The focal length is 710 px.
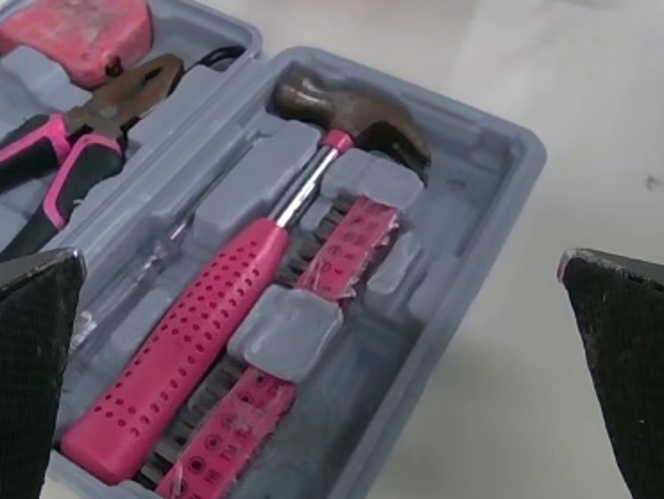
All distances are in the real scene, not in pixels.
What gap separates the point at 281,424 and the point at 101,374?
58 millimetres

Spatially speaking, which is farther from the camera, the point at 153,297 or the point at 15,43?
the point at 15,43

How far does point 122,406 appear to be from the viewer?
203 millimetres

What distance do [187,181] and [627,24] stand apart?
249 millimetres

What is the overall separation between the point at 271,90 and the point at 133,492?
172 millimetres

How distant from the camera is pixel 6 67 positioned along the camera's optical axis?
29.2 centimetres

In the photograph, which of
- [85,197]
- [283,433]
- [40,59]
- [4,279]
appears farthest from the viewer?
[40,59]

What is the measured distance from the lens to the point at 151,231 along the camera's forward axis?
245 millimetres

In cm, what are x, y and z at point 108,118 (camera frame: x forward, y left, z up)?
(27.6, 9.0, 5.3)

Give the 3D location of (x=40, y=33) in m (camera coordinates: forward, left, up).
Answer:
(0.300, 0.130, 0.097)

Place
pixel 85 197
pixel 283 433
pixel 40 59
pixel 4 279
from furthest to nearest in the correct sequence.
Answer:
pixel 40 59
pixel 85 197
pixel 283 433
pixel 4 279

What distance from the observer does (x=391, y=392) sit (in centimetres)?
21.5

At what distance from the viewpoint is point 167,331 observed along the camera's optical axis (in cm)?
21.9

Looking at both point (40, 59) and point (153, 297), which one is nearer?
point (153, 297)

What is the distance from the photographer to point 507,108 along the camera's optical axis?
323 mm

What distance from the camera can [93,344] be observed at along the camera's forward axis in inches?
8.71

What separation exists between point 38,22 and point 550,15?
253 millimetres

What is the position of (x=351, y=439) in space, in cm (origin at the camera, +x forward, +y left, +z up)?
(21.4, -0.5, -5.6)

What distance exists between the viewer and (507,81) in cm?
33.4

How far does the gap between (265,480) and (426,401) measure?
5.9 cm

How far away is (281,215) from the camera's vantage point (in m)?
0.253

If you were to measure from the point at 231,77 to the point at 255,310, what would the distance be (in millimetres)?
113

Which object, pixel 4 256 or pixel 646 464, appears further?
pixel 4 256
